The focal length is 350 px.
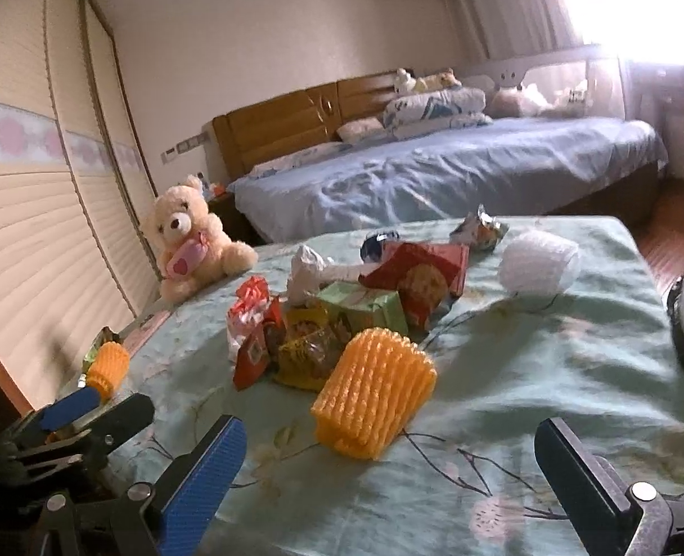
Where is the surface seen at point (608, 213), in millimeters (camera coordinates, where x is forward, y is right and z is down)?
(1020, 993, -284)

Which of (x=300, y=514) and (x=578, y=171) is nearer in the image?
(x=300, y=514)

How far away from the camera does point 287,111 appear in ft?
7.951

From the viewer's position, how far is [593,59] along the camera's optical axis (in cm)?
123.3

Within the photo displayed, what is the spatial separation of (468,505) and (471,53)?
3675 mm

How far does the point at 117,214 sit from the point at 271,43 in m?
1.848

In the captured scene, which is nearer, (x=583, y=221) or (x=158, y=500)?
(x=158, y=500)

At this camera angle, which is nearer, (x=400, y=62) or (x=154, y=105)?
(x=154, y=105)

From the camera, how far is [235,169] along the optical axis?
2391 mm

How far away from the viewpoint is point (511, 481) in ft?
0.479

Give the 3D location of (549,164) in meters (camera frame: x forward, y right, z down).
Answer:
(0.804, 0.558, -0.336)

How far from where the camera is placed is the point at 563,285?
0.834ft

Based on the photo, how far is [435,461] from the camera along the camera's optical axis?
17.6cm

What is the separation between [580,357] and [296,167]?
1.978 m

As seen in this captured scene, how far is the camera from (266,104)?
2.362 meters

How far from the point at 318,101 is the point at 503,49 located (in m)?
1.730

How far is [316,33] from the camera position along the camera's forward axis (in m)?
2.360
